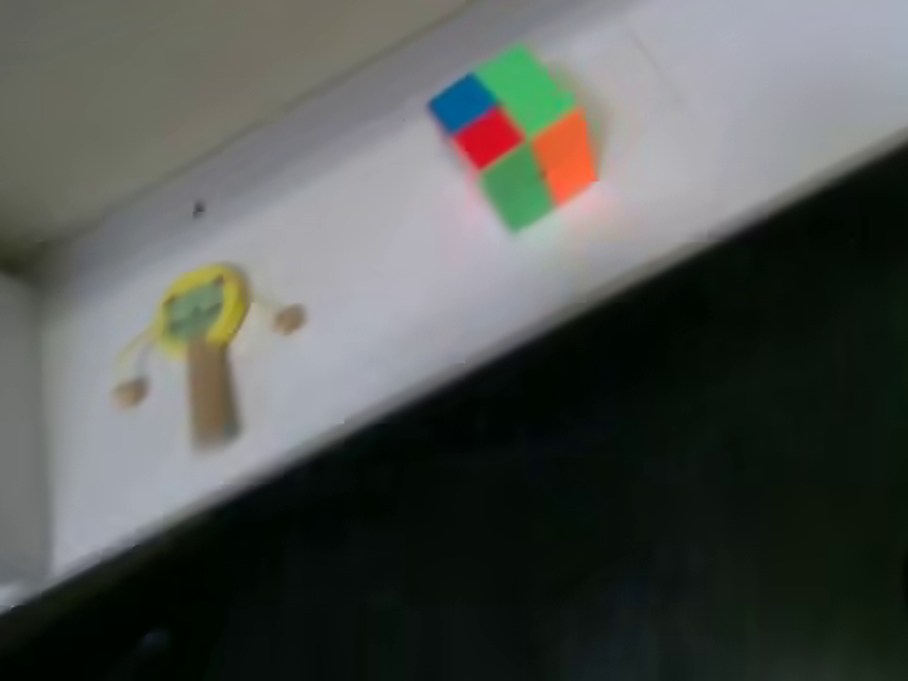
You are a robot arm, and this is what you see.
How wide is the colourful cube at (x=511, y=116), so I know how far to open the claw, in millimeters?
50

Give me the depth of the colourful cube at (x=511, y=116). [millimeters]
254

